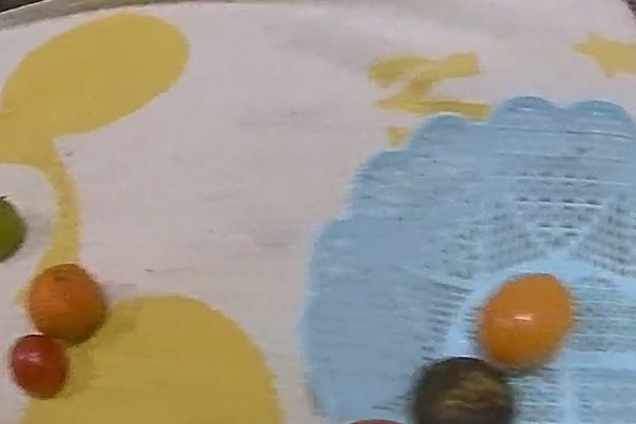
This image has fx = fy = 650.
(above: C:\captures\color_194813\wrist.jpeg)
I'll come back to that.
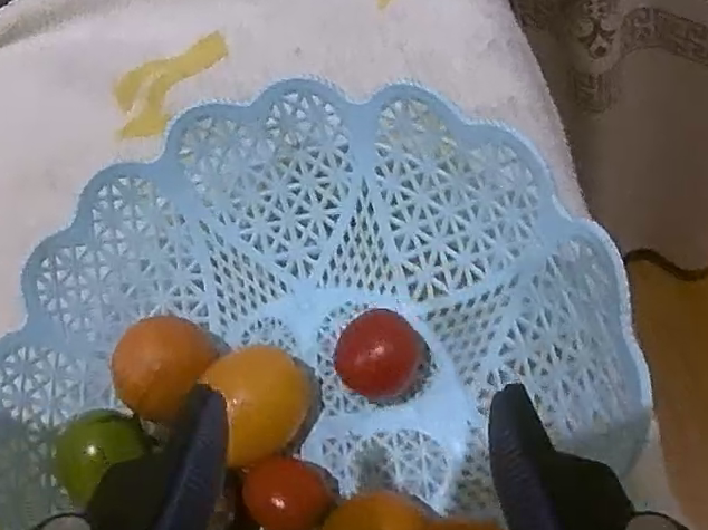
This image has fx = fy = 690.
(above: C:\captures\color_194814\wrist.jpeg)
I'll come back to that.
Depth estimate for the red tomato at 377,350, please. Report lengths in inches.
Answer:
8.5 in
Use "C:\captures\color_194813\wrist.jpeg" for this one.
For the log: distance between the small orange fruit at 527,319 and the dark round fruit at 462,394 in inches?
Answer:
1.6 in
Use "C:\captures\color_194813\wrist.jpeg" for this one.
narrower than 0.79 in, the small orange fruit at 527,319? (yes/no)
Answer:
no
